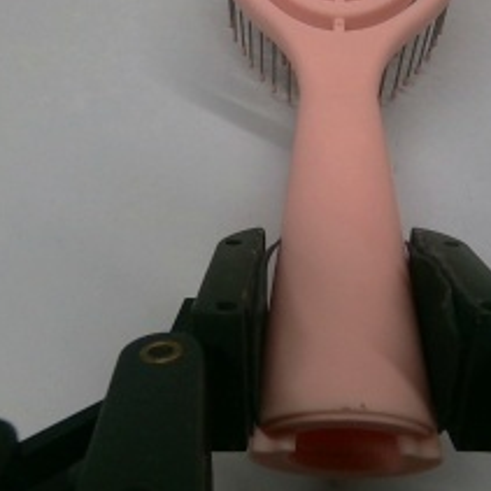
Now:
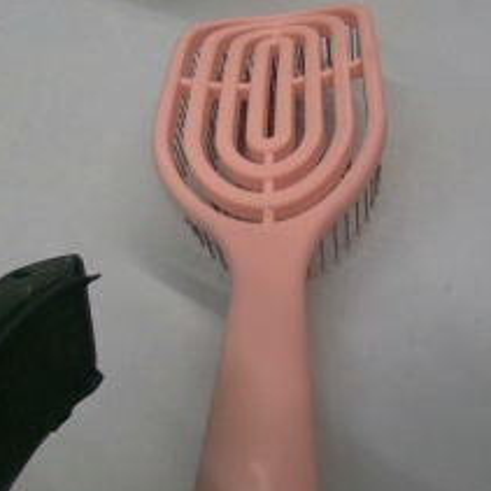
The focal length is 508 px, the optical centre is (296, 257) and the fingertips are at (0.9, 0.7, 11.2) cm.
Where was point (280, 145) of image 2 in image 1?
out of view
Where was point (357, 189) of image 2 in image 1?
[428, 16]
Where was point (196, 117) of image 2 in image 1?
out of view
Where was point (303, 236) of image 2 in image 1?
[377, 46]
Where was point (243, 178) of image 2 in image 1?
out of view
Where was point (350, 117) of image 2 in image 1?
out of view
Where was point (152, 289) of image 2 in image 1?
[197, 116]
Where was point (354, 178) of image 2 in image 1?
[428, 2]
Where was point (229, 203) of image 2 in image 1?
[299, 7]
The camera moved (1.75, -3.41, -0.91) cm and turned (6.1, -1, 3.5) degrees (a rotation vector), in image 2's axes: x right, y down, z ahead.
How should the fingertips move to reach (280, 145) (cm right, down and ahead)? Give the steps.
Match in image 1: out of view, so can't triangulate
Depth ≈ 15.3 cm
Right of the camera = (x − centre x) × depth / focal length = (280 − 296) × 15.3 / 508 = -0.5 cm
Down from the camera = (y − centre y) × depth / focal length = (145 − 257) × 15.3 / 508 = -3.4 cm
Offset = (right, down, depth) − fingertips = (-0.5, -3.4, 15.3) − (0.9, 0.7, 11.2) = (-1.4, -4.1, 4.1) cm
Between the fingers? no
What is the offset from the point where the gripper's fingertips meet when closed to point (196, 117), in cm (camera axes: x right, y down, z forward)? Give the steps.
Match in image 1: out of view, so can't triangulate
Depth ≈ 16.1 cm
Right of the camera = (x − centre x) × depth / focal length = (196 − 296) × 16.1 / 508 = -3.2 cm
Down from the camera = (y − centre y) × depth / focal length = (117 − 257) × 16.1 / 508 = -4.4 cm
Offset = (right, down, depth) − fingertips = (-3.2, -4.4, 16.1) − (0.9, 0.7, 11.2) = (-4.1, -5.1, 4.9) cm
Between the fingers? no
